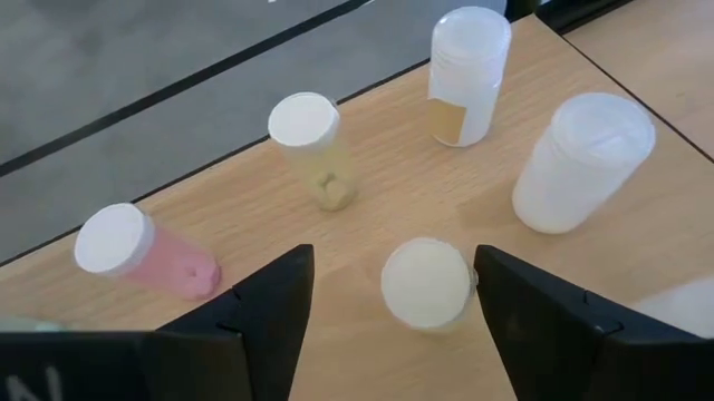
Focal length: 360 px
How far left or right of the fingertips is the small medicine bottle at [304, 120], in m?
Something like 0.032 meters to the left.

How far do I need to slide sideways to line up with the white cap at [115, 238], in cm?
9.7 centimeters to the left, approximately.

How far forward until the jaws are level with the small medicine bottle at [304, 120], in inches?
1.8 inches along the approach axis.

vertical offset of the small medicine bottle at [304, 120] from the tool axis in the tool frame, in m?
It's 0.038 meters up.

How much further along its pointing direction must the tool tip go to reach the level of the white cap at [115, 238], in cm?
1.9 centimeters more.

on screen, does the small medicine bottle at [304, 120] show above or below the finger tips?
In the 2D image, the small medicine bottle at [304, 120] is above the finger tips.

